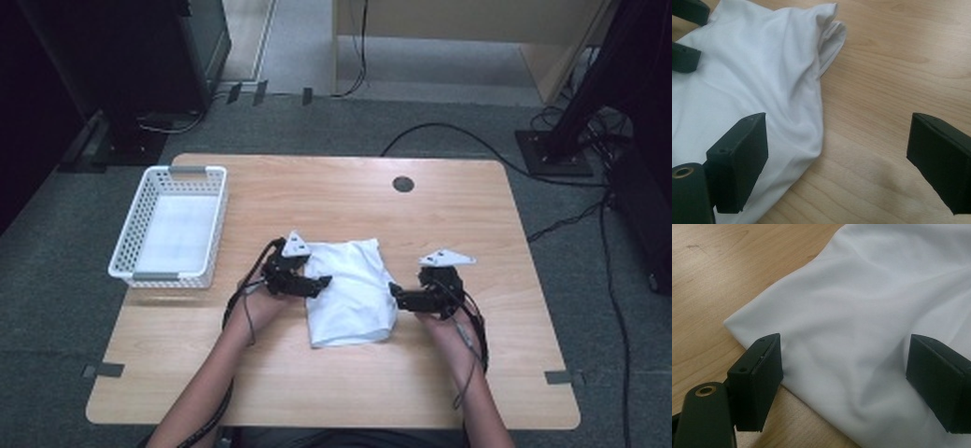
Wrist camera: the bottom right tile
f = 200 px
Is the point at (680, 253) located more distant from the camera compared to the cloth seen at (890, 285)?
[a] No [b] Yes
[b] Yes
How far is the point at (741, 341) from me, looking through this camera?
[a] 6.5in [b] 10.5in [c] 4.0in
[c] 4.0in
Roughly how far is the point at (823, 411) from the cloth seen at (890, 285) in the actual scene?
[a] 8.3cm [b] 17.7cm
[a] 8.3cm
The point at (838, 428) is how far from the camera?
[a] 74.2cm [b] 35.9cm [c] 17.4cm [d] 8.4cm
[d] 8.4cm
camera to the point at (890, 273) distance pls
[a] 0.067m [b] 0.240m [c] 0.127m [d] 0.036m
[c] 0.127m
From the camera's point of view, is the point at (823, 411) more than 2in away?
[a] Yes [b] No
[a] Yes
